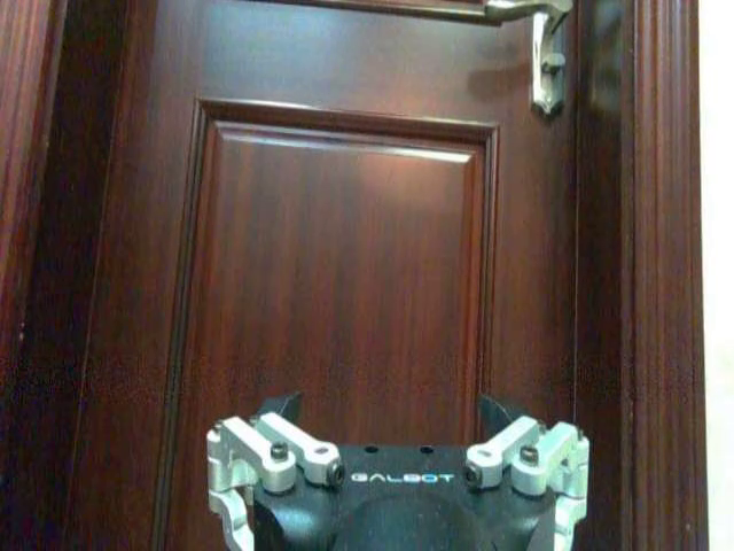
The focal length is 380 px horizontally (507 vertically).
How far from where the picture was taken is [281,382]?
0.525 m

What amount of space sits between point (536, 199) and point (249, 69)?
1.477 ft

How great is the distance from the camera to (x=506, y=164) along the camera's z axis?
0.550 meters

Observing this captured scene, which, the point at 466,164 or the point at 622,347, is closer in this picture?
the point at 622,347

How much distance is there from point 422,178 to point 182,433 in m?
0.435

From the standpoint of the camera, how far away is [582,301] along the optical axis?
510mm

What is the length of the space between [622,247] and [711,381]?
5.78 inches

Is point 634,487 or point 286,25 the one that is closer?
point 634,487

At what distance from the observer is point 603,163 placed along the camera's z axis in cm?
48.4

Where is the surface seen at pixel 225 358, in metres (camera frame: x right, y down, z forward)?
(-0.210, 0.084, 0.527)

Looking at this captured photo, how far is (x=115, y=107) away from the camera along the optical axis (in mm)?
539

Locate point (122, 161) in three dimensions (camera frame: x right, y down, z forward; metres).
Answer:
(-0.368, -0.129, 0.542)

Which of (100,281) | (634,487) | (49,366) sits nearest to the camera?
(634,487)

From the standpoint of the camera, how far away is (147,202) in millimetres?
540

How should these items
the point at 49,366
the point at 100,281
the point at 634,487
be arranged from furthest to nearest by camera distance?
the point at 100,281 > the point at 49,366 > the point at 634,487

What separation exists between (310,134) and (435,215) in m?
0.205

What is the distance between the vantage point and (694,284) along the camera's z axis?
1.345 ft

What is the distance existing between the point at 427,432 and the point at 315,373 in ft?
0.548

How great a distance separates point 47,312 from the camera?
1.493ft

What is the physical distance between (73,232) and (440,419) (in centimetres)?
52.4

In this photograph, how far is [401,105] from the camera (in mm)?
559

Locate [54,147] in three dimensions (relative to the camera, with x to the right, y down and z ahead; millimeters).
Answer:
(-391, -120, 453)

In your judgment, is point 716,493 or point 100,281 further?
point 100,281
